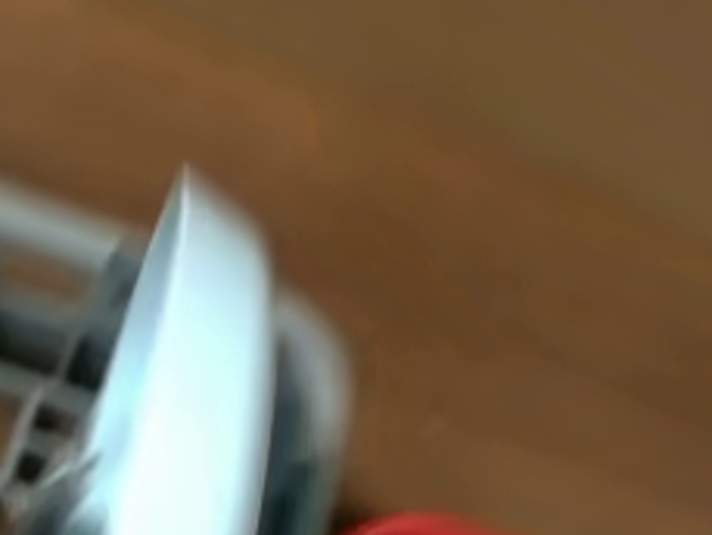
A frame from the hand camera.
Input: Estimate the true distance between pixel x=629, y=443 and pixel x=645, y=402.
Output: 2.3 cm
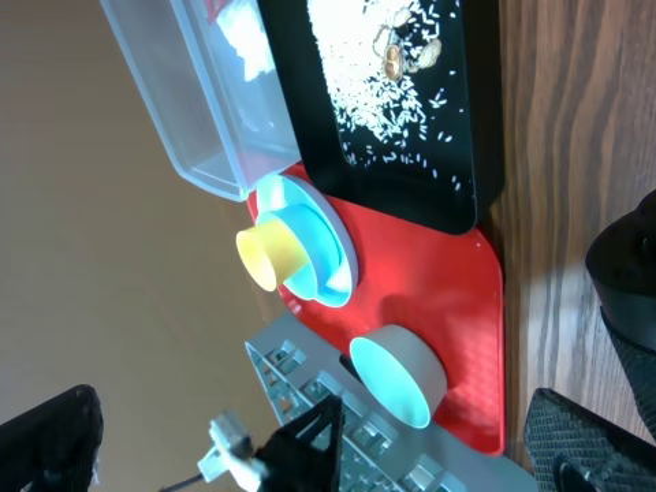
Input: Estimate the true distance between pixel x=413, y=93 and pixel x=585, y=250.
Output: 15.5 cm
